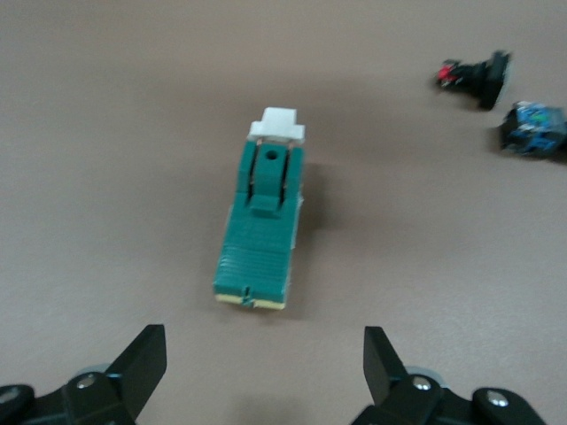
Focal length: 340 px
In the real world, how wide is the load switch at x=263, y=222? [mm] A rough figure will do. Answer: 44
